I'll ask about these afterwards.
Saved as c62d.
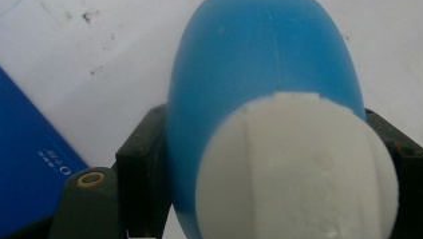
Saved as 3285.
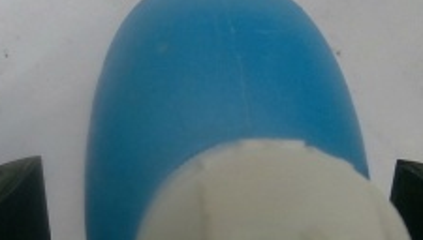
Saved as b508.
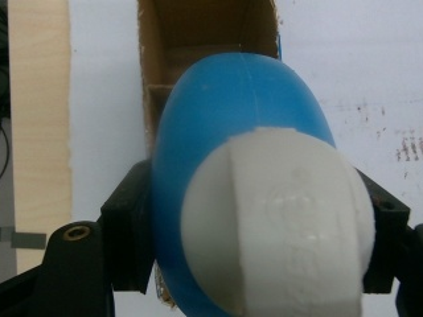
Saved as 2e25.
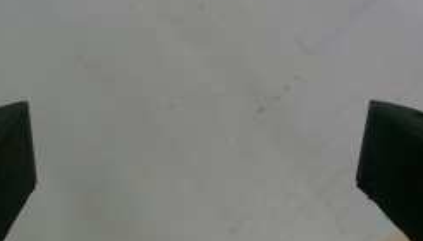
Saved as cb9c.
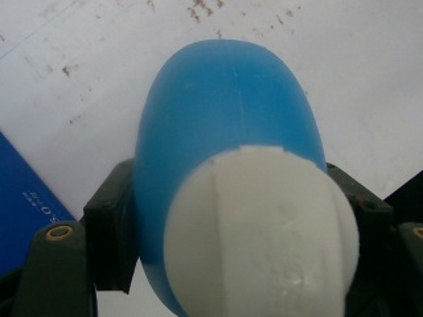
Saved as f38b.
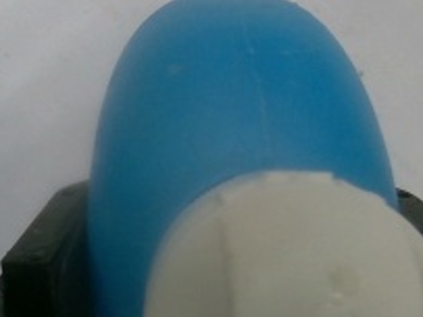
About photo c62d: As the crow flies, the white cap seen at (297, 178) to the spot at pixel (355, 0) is 221 mm.
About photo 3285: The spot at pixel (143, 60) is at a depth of 73 mm.
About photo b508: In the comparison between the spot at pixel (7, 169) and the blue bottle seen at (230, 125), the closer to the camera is the blue bottle seen at (230, 125).
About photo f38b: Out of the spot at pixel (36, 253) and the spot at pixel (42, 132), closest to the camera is the spot at pixel (36, 253).
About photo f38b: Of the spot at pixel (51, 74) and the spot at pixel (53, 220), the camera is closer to the spot at pixel (53, 220).
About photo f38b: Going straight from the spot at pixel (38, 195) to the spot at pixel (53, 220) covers 150 mm.
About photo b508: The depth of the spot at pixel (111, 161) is 370 mm.
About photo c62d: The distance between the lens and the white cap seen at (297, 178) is 53 mm.
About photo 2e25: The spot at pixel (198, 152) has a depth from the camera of 241 mm.
